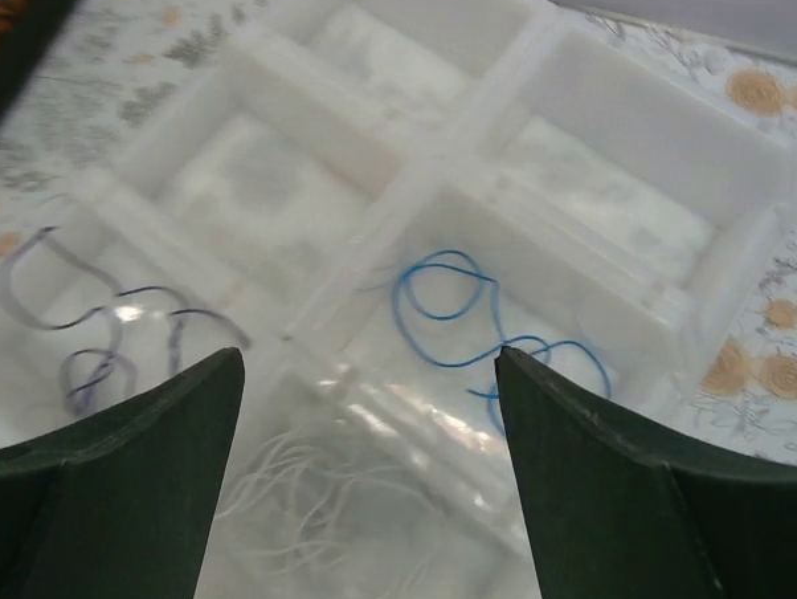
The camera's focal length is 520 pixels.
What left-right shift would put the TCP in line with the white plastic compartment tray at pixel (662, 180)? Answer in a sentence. Seen from the wrist camera, the white plastic compartment tray at pixel (662, 180) is offset from the fingertips by 0.187 meters right.
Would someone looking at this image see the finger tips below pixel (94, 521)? No.
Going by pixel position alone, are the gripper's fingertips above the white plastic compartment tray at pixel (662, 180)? No.
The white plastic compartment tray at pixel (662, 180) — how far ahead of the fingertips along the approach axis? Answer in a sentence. For the fingertips to be even with the white plastic compartment tray at pixel (662, 180), the arm must advance 0.189 meters.
